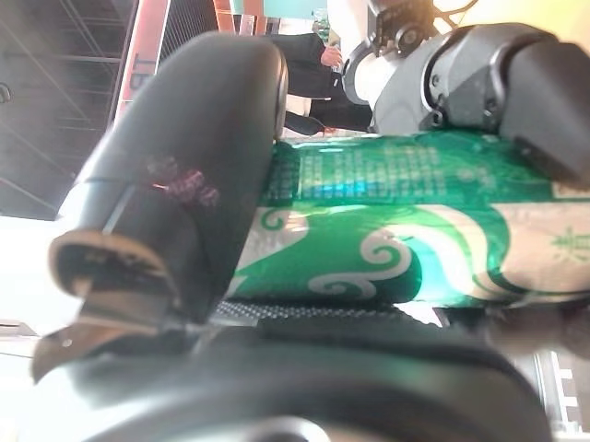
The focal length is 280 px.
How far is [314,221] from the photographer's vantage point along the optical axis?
0.221 feet

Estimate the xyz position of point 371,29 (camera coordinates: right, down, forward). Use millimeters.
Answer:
(77, -151, 217)

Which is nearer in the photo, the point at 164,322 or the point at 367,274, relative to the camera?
the point at 164,322

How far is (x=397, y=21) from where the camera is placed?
212 millimetres

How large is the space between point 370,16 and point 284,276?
239mm

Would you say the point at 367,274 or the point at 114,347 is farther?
the point at 367,274

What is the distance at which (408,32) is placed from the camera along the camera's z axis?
0.214m

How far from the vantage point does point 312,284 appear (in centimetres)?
7.0

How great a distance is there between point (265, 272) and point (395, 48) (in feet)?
0.773

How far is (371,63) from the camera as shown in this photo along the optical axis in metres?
0.228

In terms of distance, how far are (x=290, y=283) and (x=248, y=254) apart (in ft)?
0.043

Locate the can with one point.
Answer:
[387, 231]

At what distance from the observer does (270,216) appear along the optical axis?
6.7 cm

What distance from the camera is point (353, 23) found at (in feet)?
0.763

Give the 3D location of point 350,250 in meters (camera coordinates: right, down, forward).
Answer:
(0.019, 0.007, 0.068)

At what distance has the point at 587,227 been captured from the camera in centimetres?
6.4

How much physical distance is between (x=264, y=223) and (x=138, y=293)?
0.031 metres
